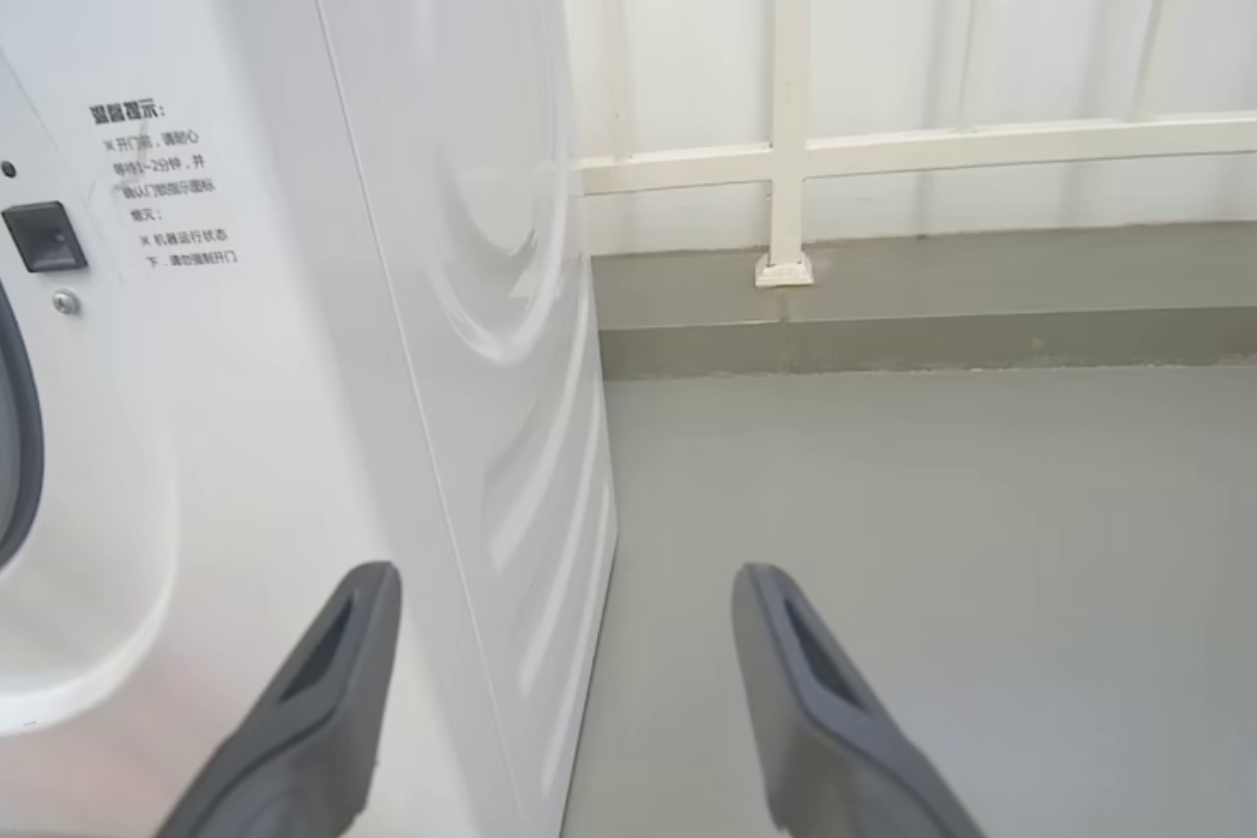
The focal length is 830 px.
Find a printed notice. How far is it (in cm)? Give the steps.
Location: (154, 155)
Edges: (139, 98), (187, 268)
Size in the image = √((187 − 139)² + (268 − 98)²) = 177 px
True size ≈ 4.6 cm
Distance = focal length × true size ÷ size in the image = 830 × 4.6 ÷ 177 = 21.6 cm
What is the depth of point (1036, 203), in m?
1.054
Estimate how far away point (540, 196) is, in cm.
48.3
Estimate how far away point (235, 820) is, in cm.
6.7
